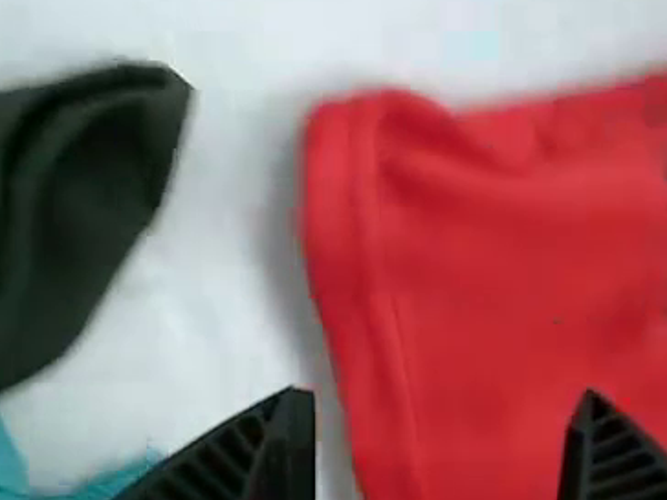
camera-to-surface at x=37, y=466 distance: 0.224 metres.
camera-to-surface at x=394, y=231 distance: 0.196 metres.
camera-to-surface at x=248, y=193 distance: 0.203 metres.
camera-to-surface at x=275, y=19 distance: 0.194 metres.
camera-to-surface at x=35, y=370 distance: 0.210 metres.
camera-to-surface at x=545, y=356 distance: 0.206 metres.
depth reading for the surface at x=43, y=32: 0.198 metres.
